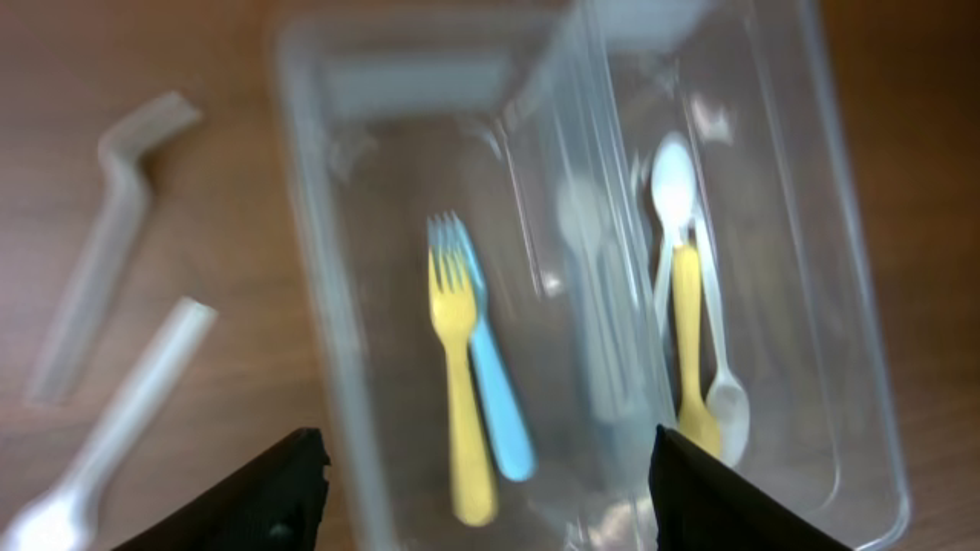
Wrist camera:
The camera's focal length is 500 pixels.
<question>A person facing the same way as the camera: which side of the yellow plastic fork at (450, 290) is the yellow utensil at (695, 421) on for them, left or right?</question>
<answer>right</answer>
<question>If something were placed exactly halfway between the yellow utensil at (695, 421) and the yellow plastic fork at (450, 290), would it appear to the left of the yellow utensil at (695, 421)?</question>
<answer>yes</answer>
